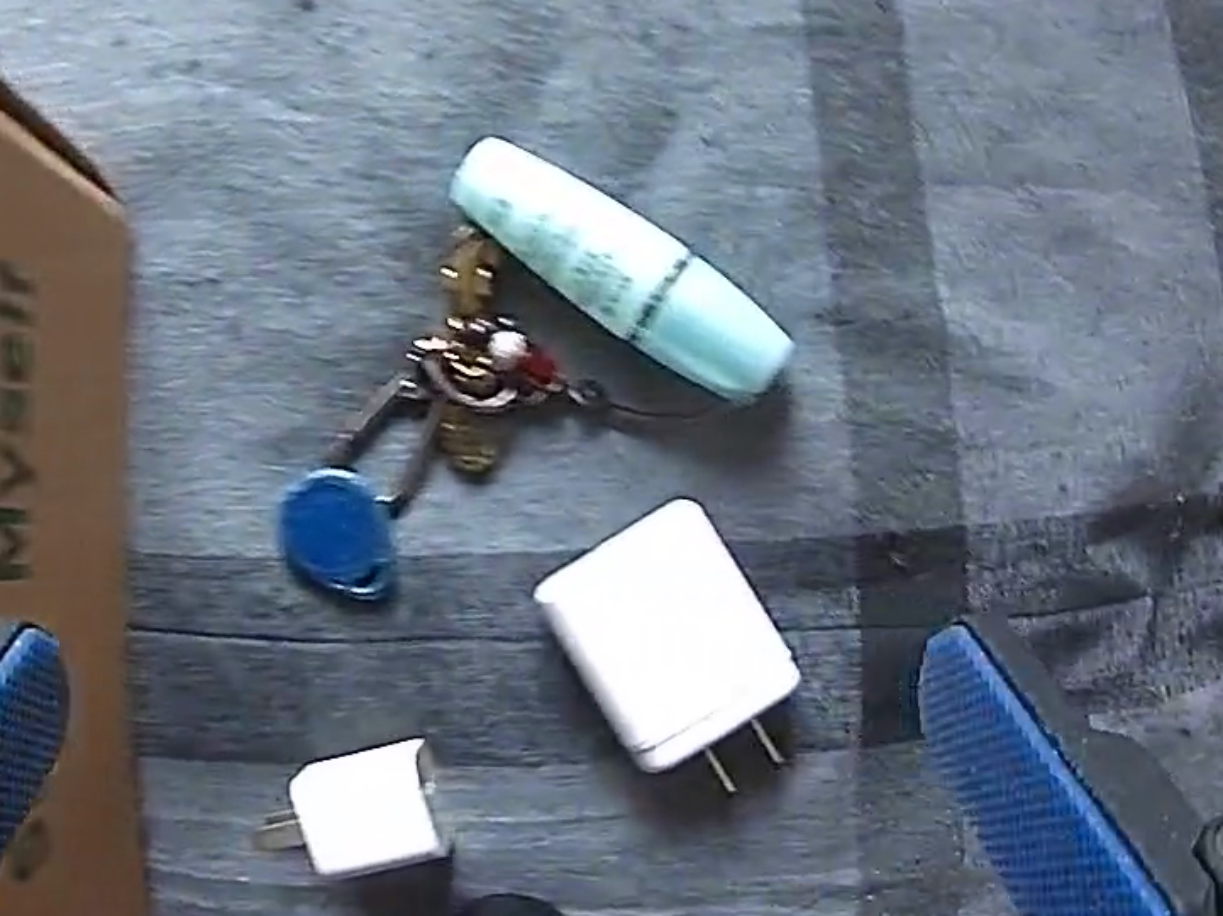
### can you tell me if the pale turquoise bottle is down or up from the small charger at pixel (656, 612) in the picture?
up

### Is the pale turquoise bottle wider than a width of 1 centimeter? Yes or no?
yes

